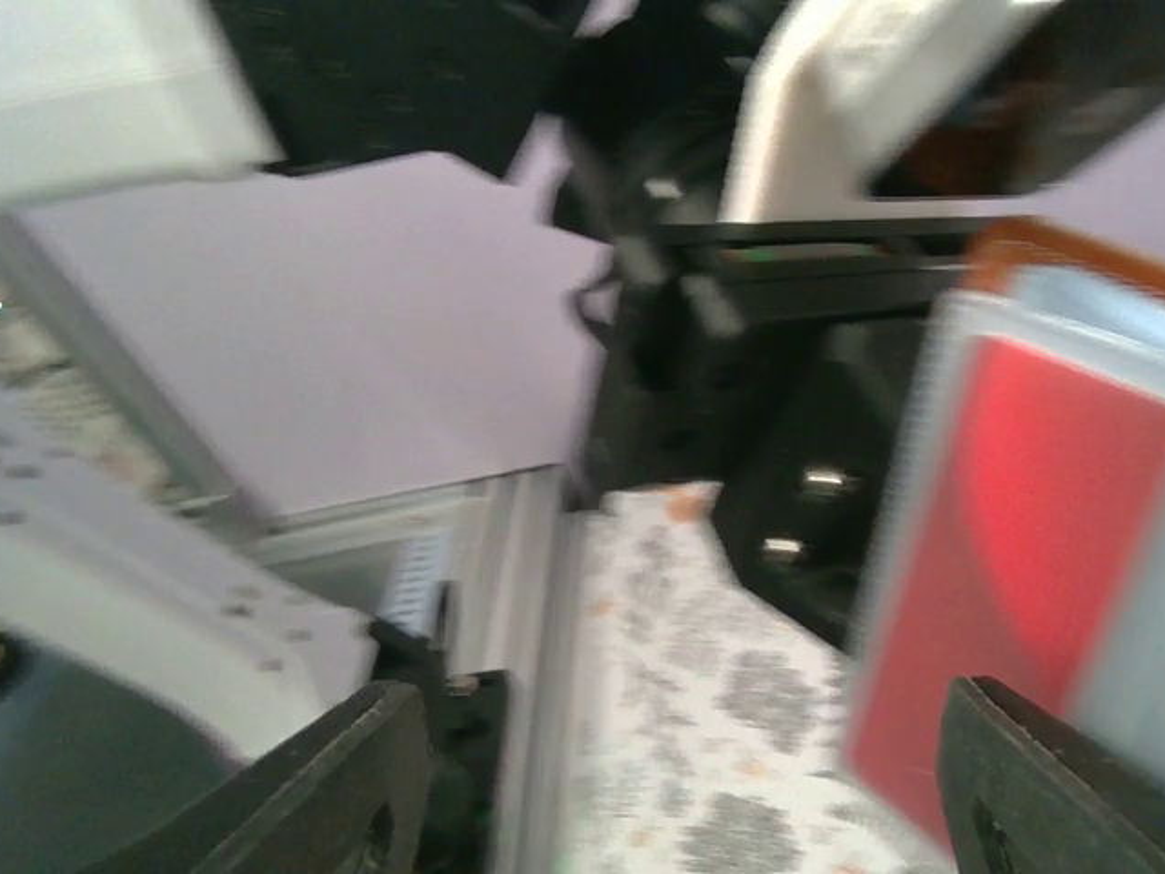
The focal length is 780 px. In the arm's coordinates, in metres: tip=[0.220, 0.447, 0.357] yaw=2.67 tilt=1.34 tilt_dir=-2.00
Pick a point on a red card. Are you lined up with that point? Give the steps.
Red card: pixel (1065, 445)
Where the gripper would land, going straight down: below the image
Gap right in the image ≈ 0.050 m
Gap up in the image ≈ 0.021 m
Image right, in the arm's axes = (cos(yaw), sin(yaw)) = (cos(2.67), sin(2.67)) = (-0.891, 0.454)
Image up, in the arm's axes = (-sin(yaw), cos(yaw)) = (-0.454, -0.891)
Move = gap right × image right + gap up × image up = 0.050 × (-0.891, 0.454) + 0.021 × (-0.454, -0.891) = (-0.054, 0.004) m
Goal = tip + move = (0.220, 0.447) + (-0.054, 0.004) = (0.166, 0.451) m
Length of the move = √((-0.054)² + 0.004²) = 0.054 m
Lined up (within 0.02 m)? 0.054 ≥ 0.02, so no
